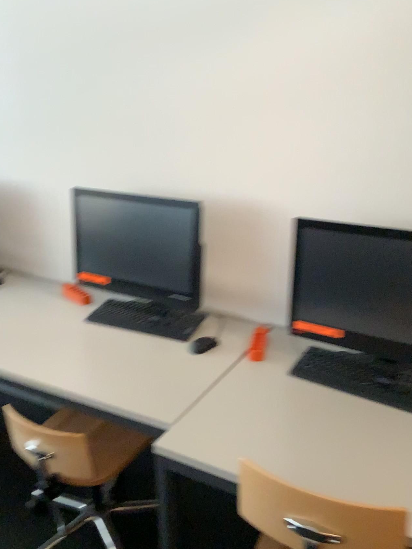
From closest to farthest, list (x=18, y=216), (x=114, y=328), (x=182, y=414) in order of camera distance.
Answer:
(x=182, y=414) → (x=114, y=328) → (x=18, y=216)

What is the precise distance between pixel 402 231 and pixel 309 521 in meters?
0.85

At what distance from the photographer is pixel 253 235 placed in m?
1.93

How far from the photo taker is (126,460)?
5.70 ft

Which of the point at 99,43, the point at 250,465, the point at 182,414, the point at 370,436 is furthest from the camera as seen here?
the point at 99,43

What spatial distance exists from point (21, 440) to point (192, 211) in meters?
1.01

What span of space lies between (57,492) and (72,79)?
5.49 feet

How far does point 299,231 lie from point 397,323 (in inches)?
19.0

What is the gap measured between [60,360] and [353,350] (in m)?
0.94

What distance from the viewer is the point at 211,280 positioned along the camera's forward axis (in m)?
2.04

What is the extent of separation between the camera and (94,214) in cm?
203

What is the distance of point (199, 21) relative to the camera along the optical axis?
70.4 inches

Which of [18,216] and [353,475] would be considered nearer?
[353,475]

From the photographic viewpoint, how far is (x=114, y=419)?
69.8 inches

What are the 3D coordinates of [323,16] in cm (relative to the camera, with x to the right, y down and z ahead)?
(36, -78, 157)

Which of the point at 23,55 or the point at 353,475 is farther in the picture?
the point at 23,55

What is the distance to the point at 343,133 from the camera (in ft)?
5.40

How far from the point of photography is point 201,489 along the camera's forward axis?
1.97 meters

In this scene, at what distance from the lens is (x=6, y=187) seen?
2541 mm

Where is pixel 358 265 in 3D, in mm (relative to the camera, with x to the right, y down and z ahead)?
(446, -27, 1513)

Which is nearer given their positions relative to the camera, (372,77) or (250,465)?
(250,465)

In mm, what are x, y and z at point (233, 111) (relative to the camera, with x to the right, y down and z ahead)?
(97, -568, 1819)

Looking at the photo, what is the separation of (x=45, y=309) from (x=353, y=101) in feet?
4.48
